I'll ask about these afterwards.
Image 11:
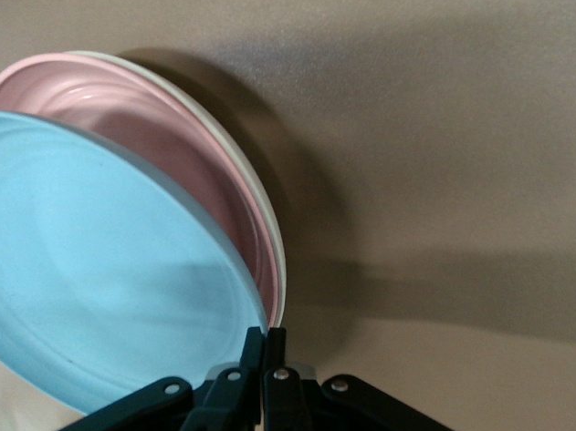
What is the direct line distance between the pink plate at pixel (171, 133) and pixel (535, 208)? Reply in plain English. Approximately 6.3 inches.
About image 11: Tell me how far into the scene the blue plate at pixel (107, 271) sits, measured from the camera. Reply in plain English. Close to 7.2 inches.
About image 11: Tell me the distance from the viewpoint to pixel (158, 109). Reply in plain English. 6.4 inches or so.
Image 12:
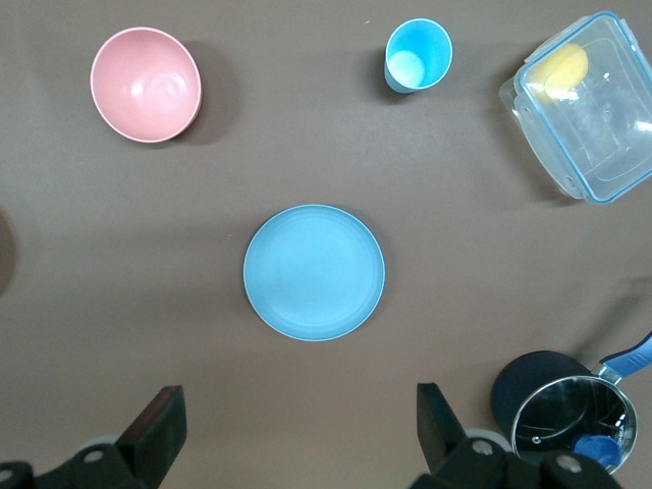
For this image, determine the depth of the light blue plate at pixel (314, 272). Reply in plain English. Roughly 23.0 inches from the viewpoint.
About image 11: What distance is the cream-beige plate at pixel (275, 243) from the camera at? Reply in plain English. That's 6.3 inches.
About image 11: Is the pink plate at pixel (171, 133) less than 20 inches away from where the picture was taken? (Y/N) Y
